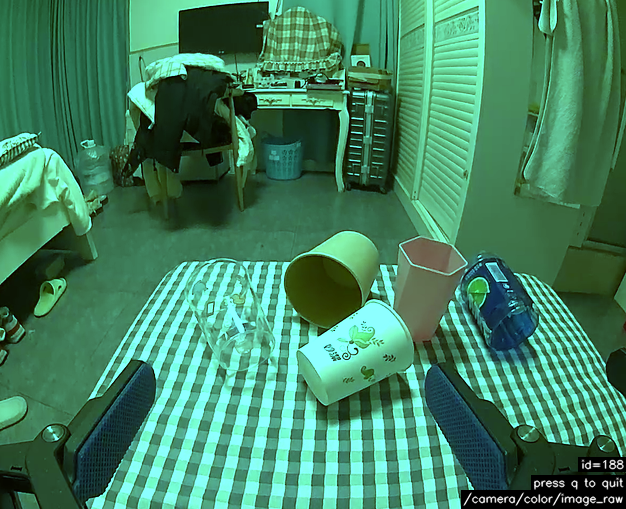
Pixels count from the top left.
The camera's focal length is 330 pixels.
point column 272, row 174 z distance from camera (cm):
239
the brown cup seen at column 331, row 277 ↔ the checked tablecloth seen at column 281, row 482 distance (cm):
24
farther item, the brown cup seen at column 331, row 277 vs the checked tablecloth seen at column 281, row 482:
brown cup
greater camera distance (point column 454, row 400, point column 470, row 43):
point column 470, row 43
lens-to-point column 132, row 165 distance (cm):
161
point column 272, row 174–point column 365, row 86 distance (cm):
94
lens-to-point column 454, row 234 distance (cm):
118
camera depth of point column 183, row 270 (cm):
42
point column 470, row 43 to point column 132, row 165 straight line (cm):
180
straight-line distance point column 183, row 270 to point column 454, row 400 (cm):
40
